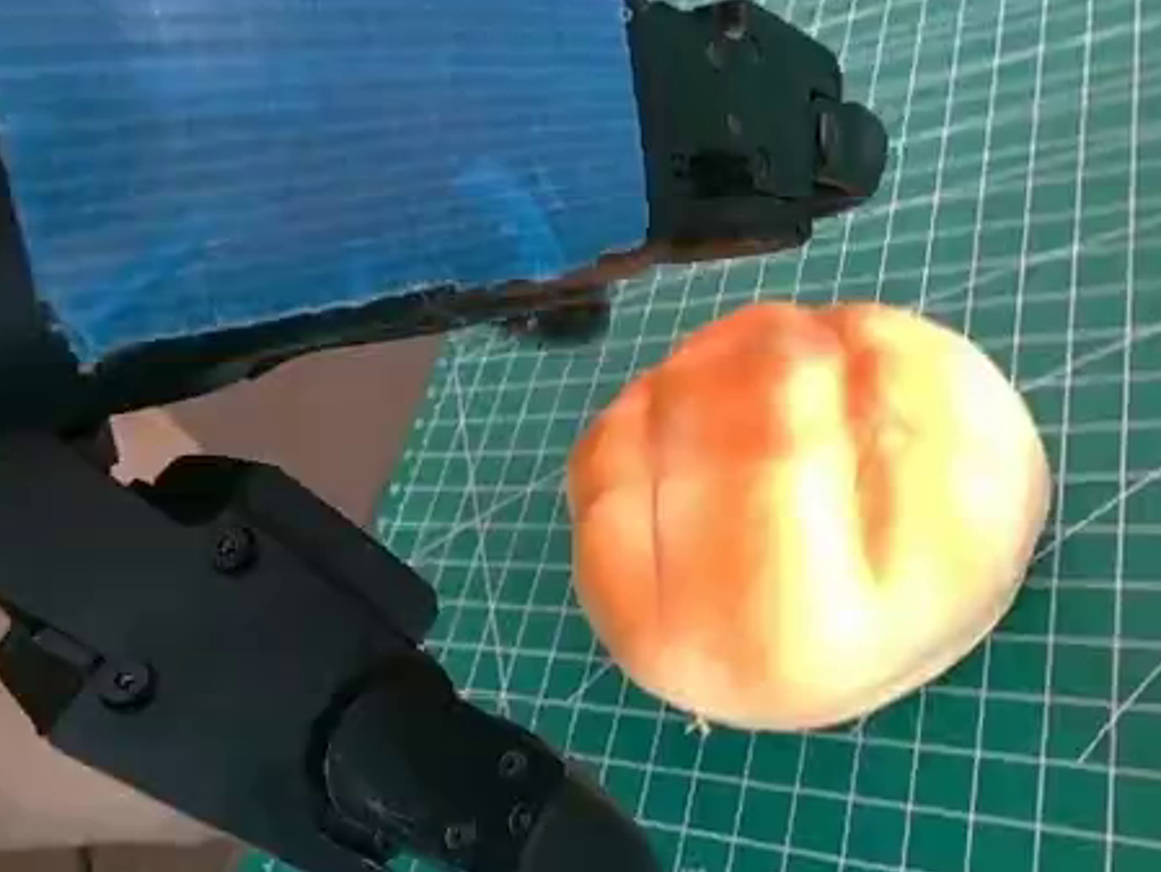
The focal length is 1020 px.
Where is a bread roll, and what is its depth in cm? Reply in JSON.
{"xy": [810, 513], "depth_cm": 14.5}
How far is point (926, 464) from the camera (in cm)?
14.7
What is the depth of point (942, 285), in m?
0.209
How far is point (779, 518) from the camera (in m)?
0.145
